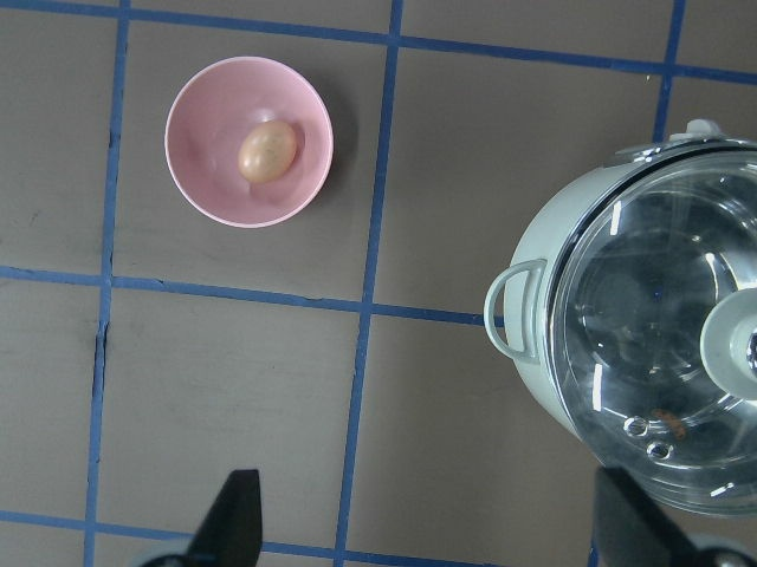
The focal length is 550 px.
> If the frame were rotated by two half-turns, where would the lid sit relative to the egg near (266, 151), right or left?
right
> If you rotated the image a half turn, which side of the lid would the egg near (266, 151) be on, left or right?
right
